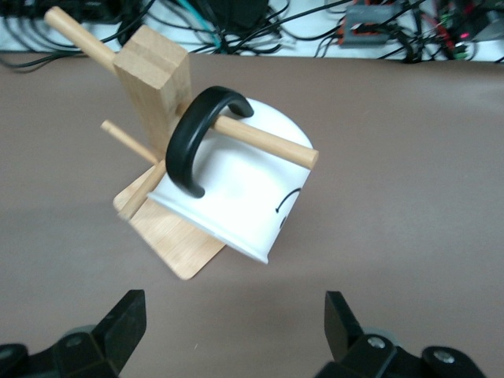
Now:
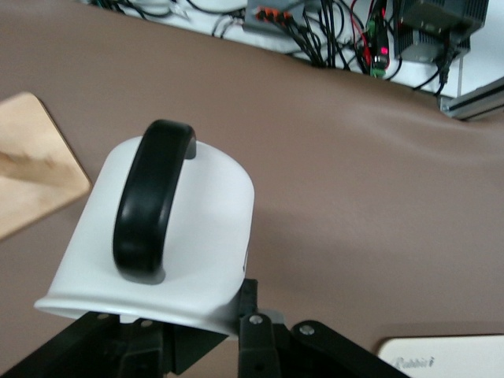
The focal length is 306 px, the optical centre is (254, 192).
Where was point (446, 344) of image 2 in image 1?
out of view
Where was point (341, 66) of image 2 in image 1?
[427, 58]
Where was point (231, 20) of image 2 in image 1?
[329, 41]
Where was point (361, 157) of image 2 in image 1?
[474, 131]
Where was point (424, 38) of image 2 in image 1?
[500, 15]
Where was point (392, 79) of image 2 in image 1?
[473, 59]
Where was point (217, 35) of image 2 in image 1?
[319, 56]
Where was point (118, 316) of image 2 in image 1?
moved
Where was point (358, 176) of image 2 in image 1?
[477, 149]
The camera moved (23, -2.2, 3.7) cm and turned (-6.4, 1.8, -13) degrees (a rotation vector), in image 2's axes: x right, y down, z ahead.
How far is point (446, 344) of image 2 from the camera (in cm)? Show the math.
Match in image 1: out of view, so can't triangulate
Depth ≈ 53.6 cm
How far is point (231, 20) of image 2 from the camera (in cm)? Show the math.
Match in image 1: (329, 41)
Lens distortion: small
With the camera's turn undone = (329, 41) rotated by (6.4, -1.8, 13) degrees = (361, 19)
Disparity in x = 361 − 231 = 130 px
Pixels from centre = 361 − 254 = 107 px
Depth = (focal length × move right − pixels from centre × move ahead) ÷ disparity = (306 × 23 − 107 × 3.7) ÷ 130 = (7038 − 395.9) ÷ 130 = 6642.1 ÷ 130 = 51.1 cm
